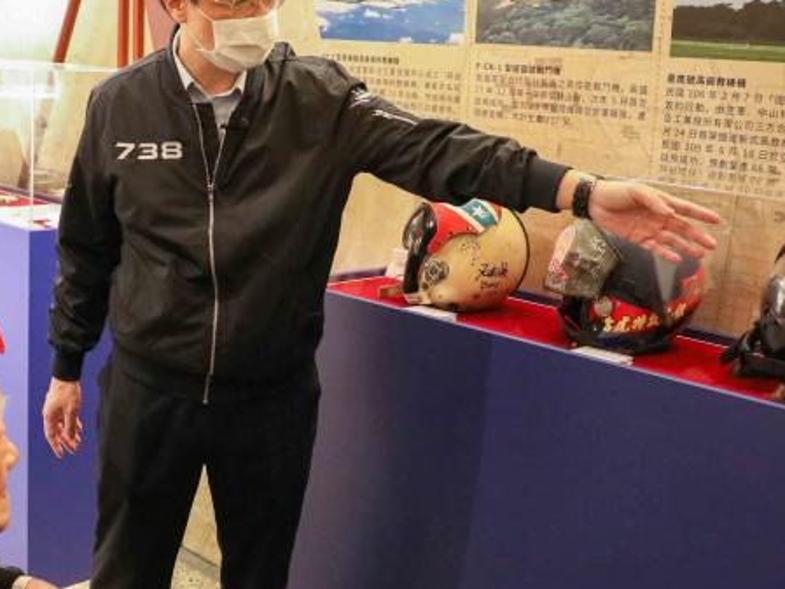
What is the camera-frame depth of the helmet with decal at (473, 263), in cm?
266.0
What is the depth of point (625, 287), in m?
2.367
